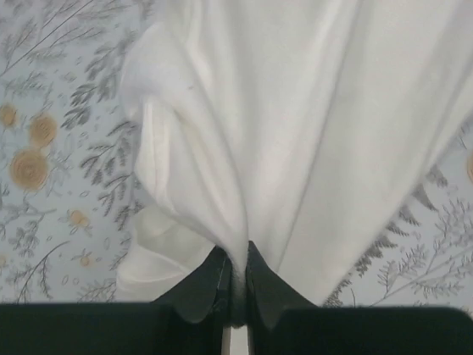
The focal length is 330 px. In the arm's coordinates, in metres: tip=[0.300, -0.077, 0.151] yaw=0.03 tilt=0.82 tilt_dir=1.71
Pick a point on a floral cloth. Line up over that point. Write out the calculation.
Floral cloth: pixel (58, 194)
Going straight down, the gripper lands at: (236, 246)
Error right in the picture ≈ -0.191 m
Error up in the picture ≈ 0.018 m
Picture right, in the arm's axes = (cos(yaw), sin(yaw)) = (cos(0.03), sin(0.03)) = (1.000, 0.030)
Picture up, in the arm's axes = (-sin(yaw), cos(yaw)) = (-0.030, 1.000)
Move = error right × picture right + error up × picture up = -0.191 × (1.000, 0.030) + 0.018 × (-0.030, 1.000) = (-0.192, 0.012) m
Target = tip + move = (0.300, -0.077) + (-0.192, 0.012) = (0.108, -0.065) m
Distance to move = √((-0.192)² + 0.012²) = 0.192 m
Lined up already (within 0.02 m)? 0.192 ≥ 0.02, so no
